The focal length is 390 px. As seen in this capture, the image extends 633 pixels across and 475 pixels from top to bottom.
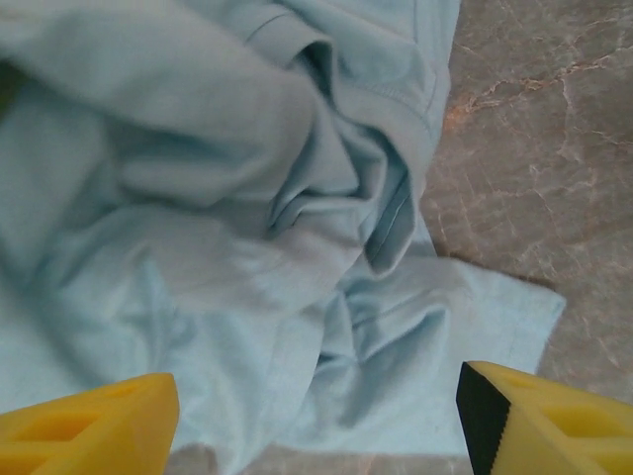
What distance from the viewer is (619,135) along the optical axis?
210 mm

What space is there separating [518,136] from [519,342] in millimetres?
114

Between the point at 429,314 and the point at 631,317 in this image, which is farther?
the point at 631,317

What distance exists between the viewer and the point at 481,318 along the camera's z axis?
21.1 centimetres

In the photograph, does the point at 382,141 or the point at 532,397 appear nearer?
the point at 532,397

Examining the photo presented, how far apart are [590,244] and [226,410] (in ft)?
0.707

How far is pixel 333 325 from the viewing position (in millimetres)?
191

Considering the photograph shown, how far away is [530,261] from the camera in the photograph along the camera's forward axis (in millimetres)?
216

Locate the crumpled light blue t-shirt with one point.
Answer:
(198, 198)

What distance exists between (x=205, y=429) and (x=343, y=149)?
0.156 metres

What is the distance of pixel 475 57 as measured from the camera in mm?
203

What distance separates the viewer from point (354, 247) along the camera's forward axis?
173mm

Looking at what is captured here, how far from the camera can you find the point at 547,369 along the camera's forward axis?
22.3cm

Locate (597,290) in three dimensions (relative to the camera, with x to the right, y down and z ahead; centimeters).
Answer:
(16.3, 3.0, 21.9)

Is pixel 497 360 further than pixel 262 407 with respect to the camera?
Yes

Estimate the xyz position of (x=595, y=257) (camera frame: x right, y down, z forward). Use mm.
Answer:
(160, 11, 217)

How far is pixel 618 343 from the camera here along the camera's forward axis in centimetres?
22.3
